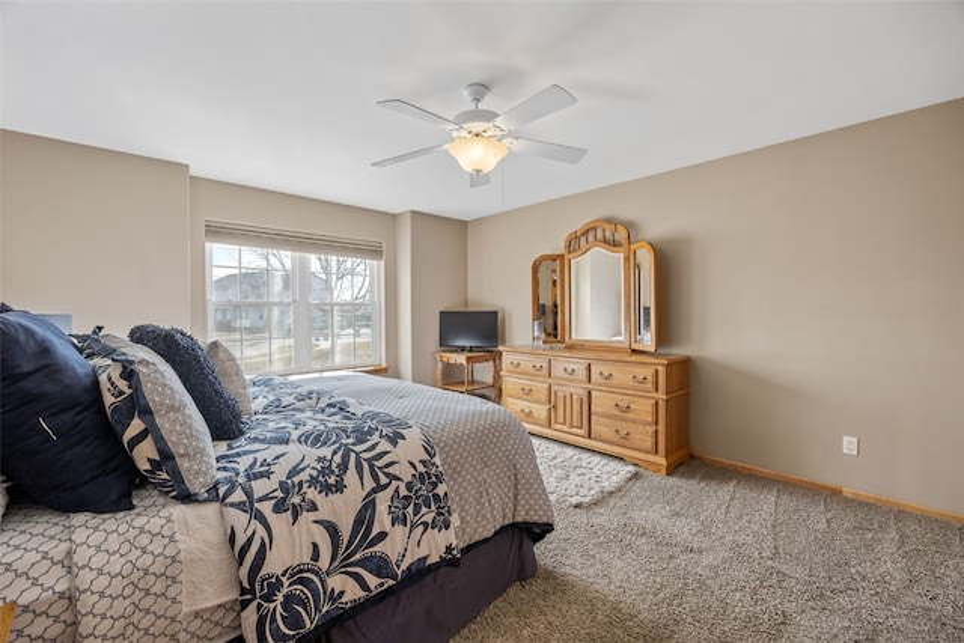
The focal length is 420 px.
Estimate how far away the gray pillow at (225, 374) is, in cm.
176.4
